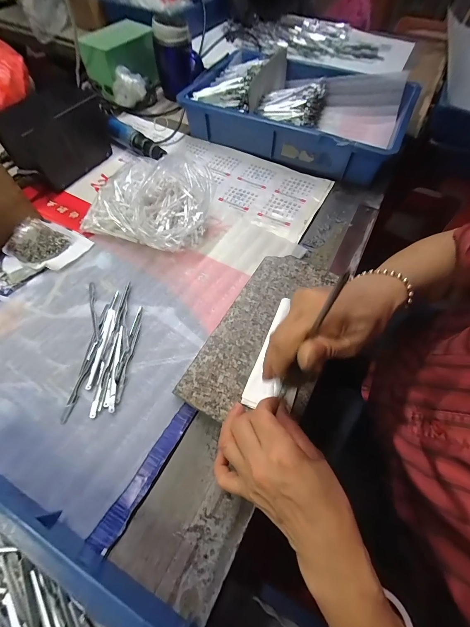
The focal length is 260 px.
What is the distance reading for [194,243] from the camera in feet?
1.414

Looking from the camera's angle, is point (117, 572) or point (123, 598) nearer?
point (123, 598)

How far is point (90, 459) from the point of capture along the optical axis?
0.279 meters

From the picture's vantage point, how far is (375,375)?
0.402 metres

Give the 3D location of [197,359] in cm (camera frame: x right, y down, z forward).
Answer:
(-4.3, 5.3, 30.3)

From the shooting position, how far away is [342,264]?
400mm

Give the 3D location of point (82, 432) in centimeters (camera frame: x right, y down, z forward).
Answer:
(-17.2, 13.4, 29.3)

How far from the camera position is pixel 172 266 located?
16.08 inches

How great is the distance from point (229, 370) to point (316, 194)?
38.5 cm

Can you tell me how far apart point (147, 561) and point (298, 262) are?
37.1cm

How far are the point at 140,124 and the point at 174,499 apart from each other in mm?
754

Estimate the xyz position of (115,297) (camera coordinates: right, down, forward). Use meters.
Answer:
(-0.173, -0.024, 0.375)

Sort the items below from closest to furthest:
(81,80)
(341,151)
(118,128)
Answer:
(341,151)
(118,128)
(81,80)

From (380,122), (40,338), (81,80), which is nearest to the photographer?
(40,338)

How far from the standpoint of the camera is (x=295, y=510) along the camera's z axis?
0.192 m

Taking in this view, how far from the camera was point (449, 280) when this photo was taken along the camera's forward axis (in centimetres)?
30.9

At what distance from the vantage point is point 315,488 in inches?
7.66

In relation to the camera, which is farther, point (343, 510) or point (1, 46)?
point (1, 46)

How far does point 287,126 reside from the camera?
47.3 centimetres

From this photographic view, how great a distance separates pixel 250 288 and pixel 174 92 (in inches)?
24.63

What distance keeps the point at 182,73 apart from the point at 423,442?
2.868 feet

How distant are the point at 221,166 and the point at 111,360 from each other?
1.455 feet

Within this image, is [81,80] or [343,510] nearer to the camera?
[343,510]
